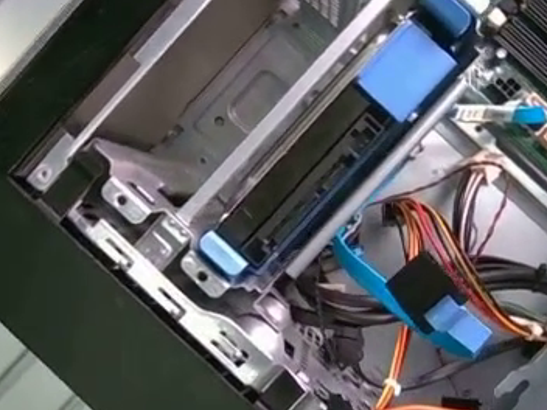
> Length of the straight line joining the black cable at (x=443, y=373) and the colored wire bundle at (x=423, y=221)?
Approx. 9.2 cm.
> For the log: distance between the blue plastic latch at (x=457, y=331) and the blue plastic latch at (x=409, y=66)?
Approx. 8.7 cm.
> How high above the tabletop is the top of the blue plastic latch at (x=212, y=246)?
Approx. 16.1 cm.
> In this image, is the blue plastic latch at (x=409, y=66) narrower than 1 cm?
No.
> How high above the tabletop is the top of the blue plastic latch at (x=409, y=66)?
Approx. 15.4 cm.
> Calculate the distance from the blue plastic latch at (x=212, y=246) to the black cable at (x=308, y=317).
Approx. 11.4 cm.
